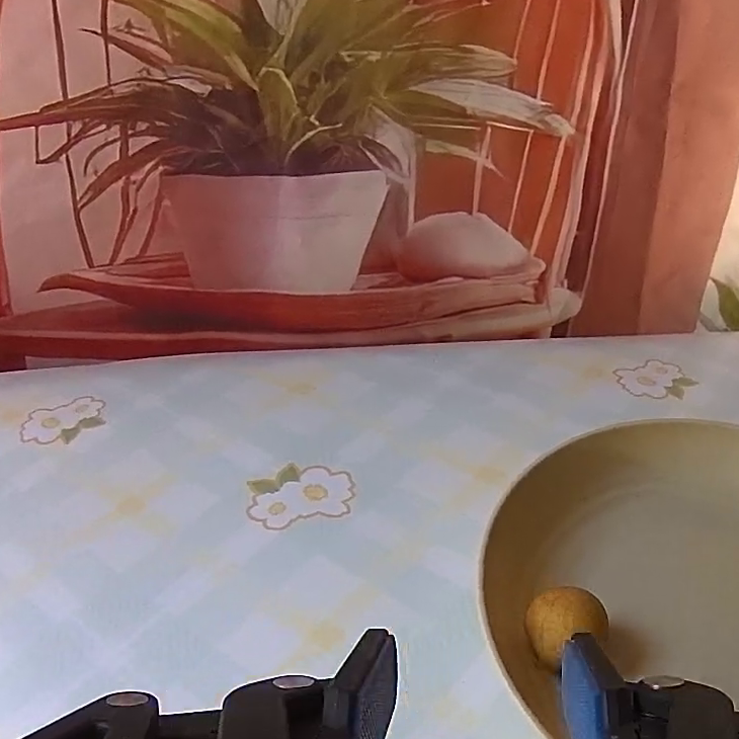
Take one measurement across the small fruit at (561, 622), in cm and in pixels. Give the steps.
Real size ~ 2.7 cm
Edge pixels: (529, 643), (599, 600)
Size in the image = sqrt((599 - 529)**2 + (643 - 600)**2) = 82 px
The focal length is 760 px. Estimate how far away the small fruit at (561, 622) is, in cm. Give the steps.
Distance from the camera = focal length * real size / size in the image = 760 * 2.7 / 82 = 25.0 cm
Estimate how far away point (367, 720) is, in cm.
11.0
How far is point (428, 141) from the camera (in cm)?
43.7
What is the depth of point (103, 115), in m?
0.378
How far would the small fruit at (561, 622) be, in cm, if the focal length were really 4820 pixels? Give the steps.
Distance from the camera = focal length * real size / size in the image = 4820 * 2.7 / 82 = 158.7 cm
